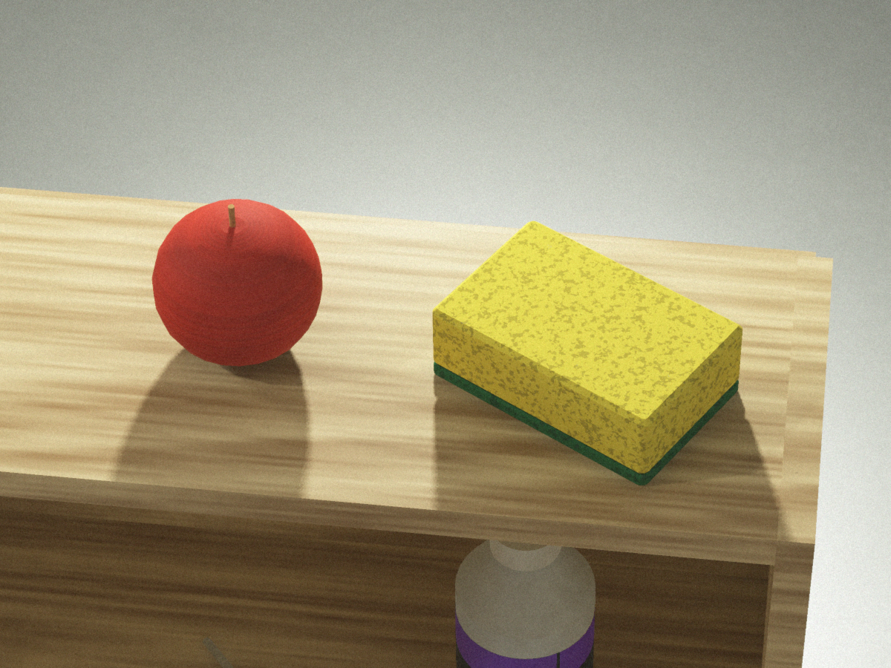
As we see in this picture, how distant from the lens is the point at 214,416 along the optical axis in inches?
49.12

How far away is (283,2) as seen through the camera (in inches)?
82.99

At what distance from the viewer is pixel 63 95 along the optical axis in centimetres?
204.3

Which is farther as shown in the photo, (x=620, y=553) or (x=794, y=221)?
(x=794, y=221)

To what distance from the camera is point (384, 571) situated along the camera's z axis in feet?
4.79

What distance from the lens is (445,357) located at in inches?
49.20

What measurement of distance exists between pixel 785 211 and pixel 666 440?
76.2 cm

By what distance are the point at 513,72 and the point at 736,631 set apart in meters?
0.70

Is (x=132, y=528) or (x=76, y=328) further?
(x=132, y=528)

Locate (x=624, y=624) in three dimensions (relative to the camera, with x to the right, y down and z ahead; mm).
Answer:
(82, 133, 1437)

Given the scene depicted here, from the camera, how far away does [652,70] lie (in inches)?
80.85

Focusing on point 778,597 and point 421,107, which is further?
point 421,107

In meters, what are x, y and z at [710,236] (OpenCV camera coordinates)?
(0.164, -0.060, 1.941)

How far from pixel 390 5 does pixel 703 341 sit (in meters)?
0.92

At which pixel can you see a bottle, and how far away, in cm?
(524, 607), 131.2 cm

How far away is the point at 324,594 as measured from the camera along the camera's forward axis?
145.1cm

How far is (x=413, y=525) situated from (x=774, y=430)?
14.9 cm

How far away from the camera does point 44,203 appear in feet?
4.39
